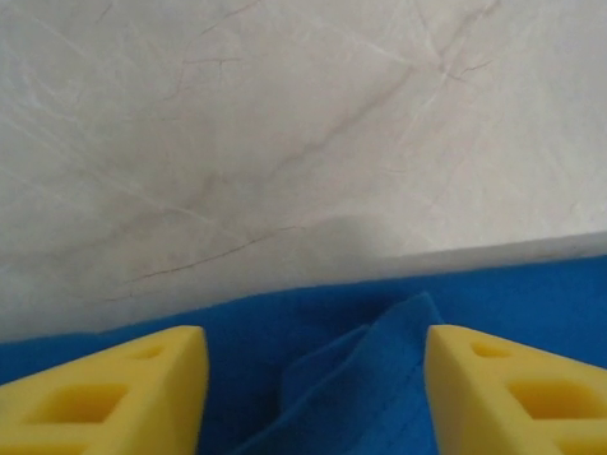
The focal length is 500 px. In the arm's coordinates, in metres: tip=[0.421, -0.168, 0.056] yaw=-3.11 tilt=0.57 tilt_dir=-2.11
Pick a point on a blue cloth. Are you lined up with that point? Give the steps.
Blue cloth: pixel (316, 384)
Spot straight below the gripper: (277, 314)
Offset right in the image ≈ 0.008 m
Offset up in the image ≈ -0.016 m
Image right, in the arm's axes = (cos(yaw), sin(yaw)) = (cos(-3.11), sin(-3.11)) = (-1.000, -0.032)
Image up, in the arm's axes = (-sin(yaw), cos(yaw)) = (0.032, -1.000)
Move = offset right × image right + offset up × image up = 0.008 × (-1.000, -0.032) + (-0.016) × (0.032, -1.000) = (-0.009, 0.016) m
New position = tip + move = (0.421, -0.168) + (-0.009, 0.016) = (0.412, -0.152) m
Length of the move = √((-0.009)² + 0.016²) = 0.018 m
Lined up (within 0.02 m)? 0.018 < 0.02, so yes
